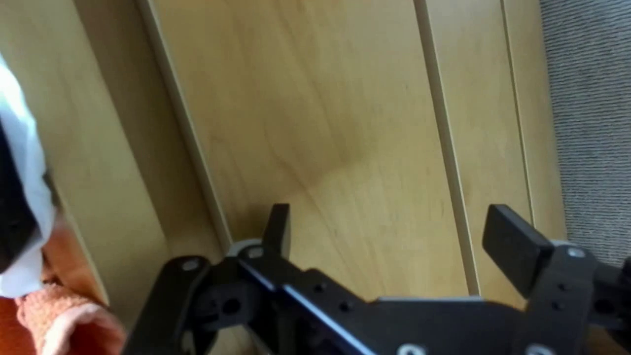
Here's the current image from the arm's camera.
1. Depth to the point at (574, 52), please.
About 63.4 centimetres.
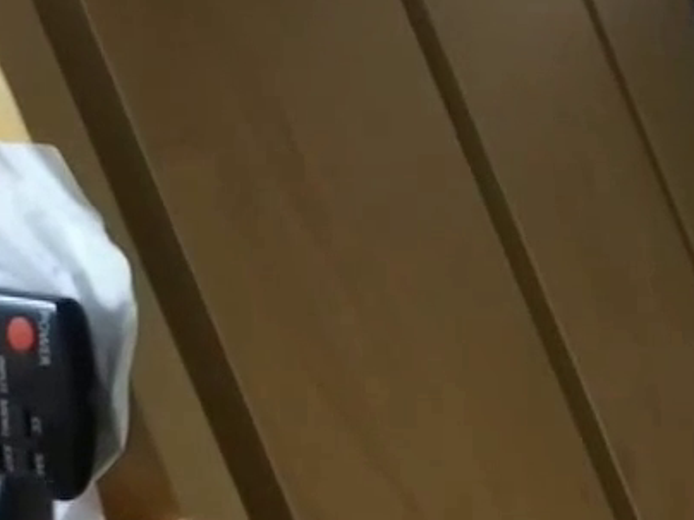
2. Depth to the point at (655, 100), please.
About 80.7 centimetres.
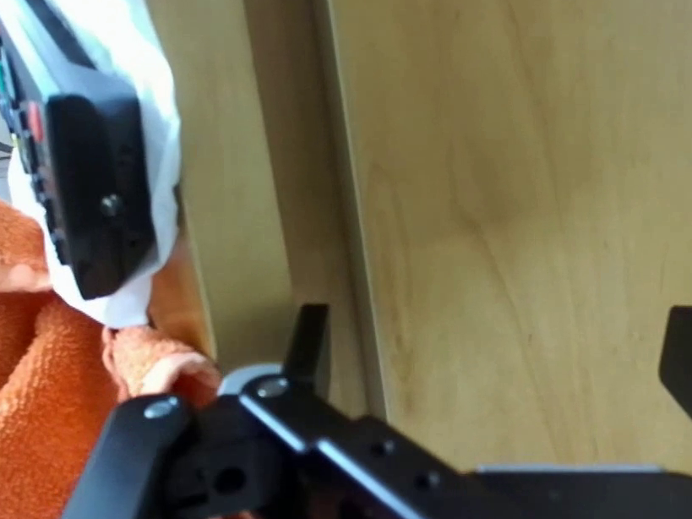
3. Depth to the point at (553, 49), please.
About 20.4 centimetres.
